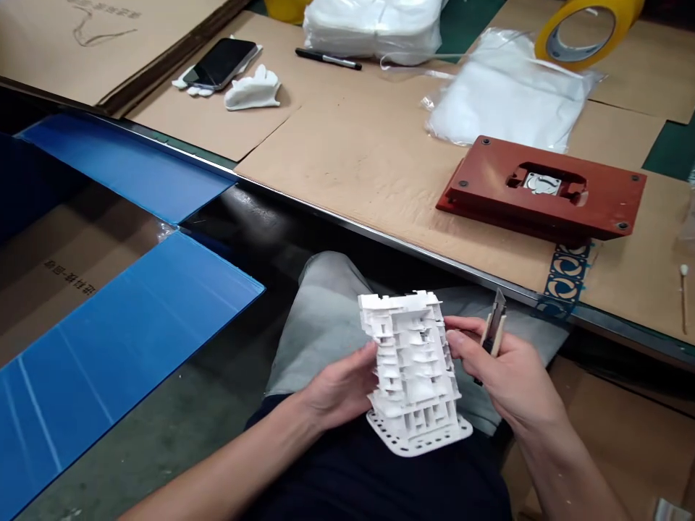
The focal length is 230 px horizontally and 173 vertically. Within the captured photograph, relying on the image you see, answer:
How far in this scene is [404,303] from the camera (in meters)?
0.226

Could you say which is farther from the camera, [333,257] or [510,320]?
[333,257]

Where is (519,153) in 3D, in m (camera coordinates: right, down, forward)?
(0.217, -0.180, 0.283)

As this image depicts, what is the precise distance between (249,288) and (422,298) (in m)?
0.216

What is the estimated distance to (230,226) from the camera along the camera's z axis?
1.106 m

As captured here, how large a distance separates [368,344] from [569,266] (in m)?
0.306

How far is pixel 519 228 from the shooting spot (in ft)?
1.027

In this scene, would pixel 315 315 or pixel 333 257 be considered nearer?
pixel 315 315

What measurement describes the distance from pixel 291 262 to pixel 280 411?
0.811 m

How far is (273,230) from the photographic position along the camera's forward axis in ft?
3.508

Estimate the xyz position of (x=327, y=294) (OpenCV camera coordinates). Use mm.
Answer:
(-40, 92, 475)

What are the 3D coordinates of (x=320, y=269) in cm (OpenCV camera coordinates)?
(-6.2, 2.7, 54.2)

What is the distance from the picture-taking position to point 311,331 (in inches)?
16.16

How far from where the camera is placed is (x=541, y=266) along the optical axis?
0.303m

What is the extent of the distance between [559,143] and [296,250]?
35.38 inches

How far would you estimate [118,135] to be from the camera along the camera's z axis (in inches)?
17.77

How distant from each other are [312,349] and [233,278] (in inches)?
7.59

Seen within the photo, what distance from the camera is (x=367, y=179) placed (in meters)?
0.355

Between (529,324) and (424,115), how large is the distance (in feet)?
1.626

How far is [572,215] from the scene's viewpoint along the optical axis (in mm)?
253
